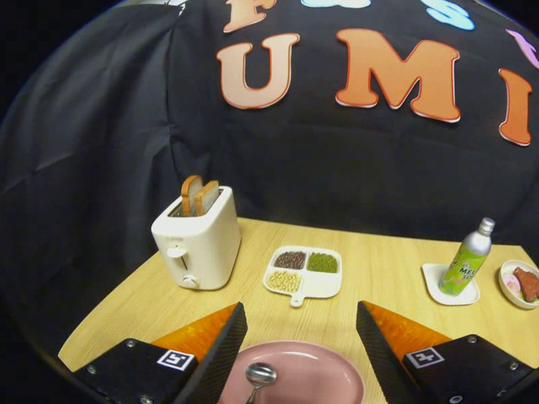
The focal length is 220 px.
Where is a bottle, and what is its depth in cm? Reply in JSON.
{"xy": [474, 249], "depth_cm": 30.4}
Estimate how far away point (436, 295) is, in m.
0.371
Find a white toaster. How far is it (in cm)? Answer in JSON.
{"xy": [196, 239], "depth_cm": 33.5}
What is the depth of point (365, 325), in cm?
11.9
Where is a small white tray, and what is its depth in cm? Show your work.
Pixel: (319, 283)
Opposite edges: (264, 273), (341, 280)
Size in the image = sqrt((341 - 264)**2 + (280 - 273)**2) = 77 px
Real size ~ 16.5 cm
Distance = focal length * real size / size in the image = 220 * 16.5 / 77 = 47.1 cm
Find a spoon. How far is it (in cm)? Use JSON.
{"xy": [259, 370], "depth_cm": 23.3}
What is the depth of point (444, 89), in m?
0.405
